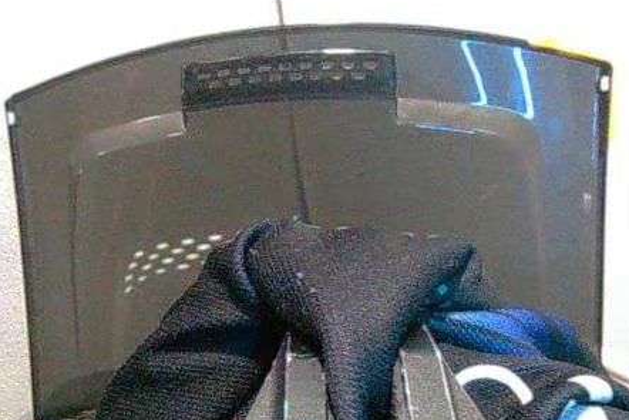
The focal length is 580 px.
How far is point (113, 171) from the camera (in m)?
0.41
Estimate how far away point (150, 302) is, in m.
0.43
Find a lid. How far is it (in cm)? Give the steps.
Pixel: (150, 153)
Edges: (23, 246), (603, 161)
Apparent size = √((603 − 23)² + (246 − 161)²) = 586 px
Physical size ≈ 41.1 cm
Depth = focal length × physical size ÷ apparent size = 580 × 41.1 ÷ 586 = 40.7 cm
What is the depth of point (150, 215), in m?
0.42
